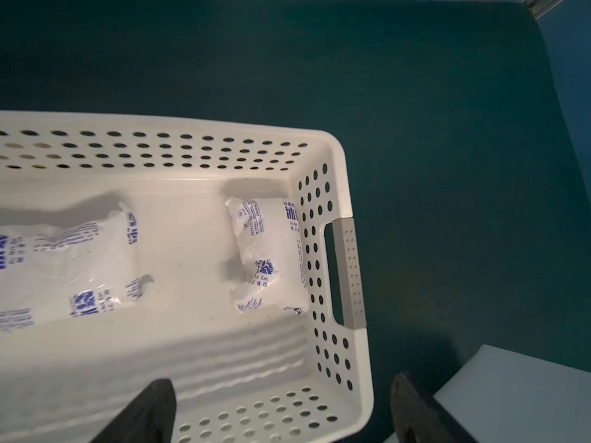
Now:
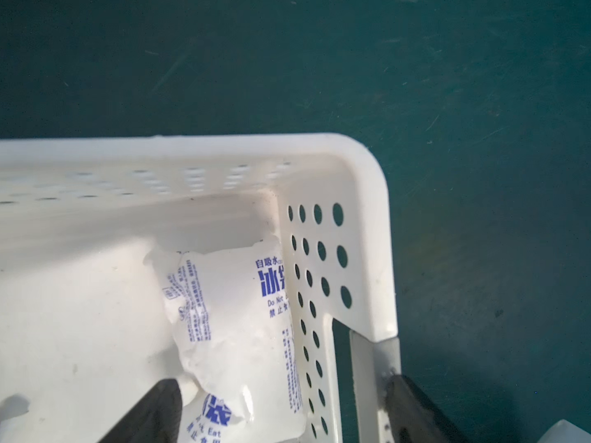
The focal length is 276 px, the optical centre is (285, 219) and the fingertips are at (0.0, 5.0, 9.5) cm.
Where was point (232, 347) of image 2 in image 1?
[274, 235]
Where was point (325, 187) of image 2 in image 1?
[318, 159]
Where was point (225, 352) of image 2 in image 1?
[271, 237]
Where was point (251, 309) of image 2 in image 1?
[282, 222]
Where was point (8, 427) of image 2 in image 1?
[147, 286]
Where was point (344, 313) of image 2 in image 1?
[329, 215]
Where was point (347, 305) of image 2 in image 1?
[330, 209]
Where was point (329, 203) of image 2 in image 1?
[321, 165]
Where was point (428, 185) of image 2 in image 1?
[377, 185]
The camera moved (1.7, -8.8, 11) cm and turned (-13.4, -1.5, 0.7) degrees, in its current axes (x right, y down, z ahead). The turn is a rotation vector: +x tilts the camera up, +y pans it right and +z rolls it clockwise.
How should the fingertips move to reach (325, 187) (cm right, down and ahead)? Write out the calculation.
Match in image 1: (318, 159)
Lens distortion: small
Corrected for the turn = (318, 159) rotated by (13.4, 1.5, -0.7) degrees = (327, 86)
Disparity in y = 86 - 187 = -101 px
Pixels from centre = 86 - 219 = -133 px
Depth = (focal length * move down - pixels from centre * move ahead) / disparity = (276 * (-8.8) - (-133) * 11) / (-101) = (-2428.8 - (-1463)) / (-101) = -965.8 / (-101) = 9.6 cm
Right of the camera = (x - centre x) * depth / focal length = (325 - 285) * 9.6 / 276 = 1.4 cm
Down from the camera = (y - centre y) * depth / focal length = (187 - 219) * 9.6 / 276 = -1.1 cm
Offset = (right, down, depth) - fingertips = (1.4, -1.1, 9.6) - (0.0, 5.0, 9.5) = (1.4, -6.1, 0.1) cm
Would the fingertips close on that exact spot? no
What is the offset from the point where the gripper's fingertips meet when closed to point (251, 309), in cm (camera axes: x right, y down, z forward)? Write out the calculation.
Match in image 1: (282, 222)
Lens distortion: small
Corrected for the turn = (282, 222) rotated by (13.4, 1.5, -0.7) degrees = (289, 156)
Disparity in y = 156 - 309 = -153 px
Pixels from centre = 156 - 219 = -63 px
Depth = (focal length * move down - pixels from centre * move ahead) / disparity = (276 * (-8.8) - (-63) * 11) / (-153) = (-2428.8 - (-693)) / (-153) = -1735.8 / (-153) = 11.3 cm
Right of the camera ≈ -1.4 cm
Down from the camera ≈ 3.4 cm
Offset = (right, down, depth) - fingertips = (-1.4, 3.4, 11.3) - (0.0, 5.0, 9.5) = (-1.4, -1.6, 1.8) cm
Would the fingertips close on that exact spot? no
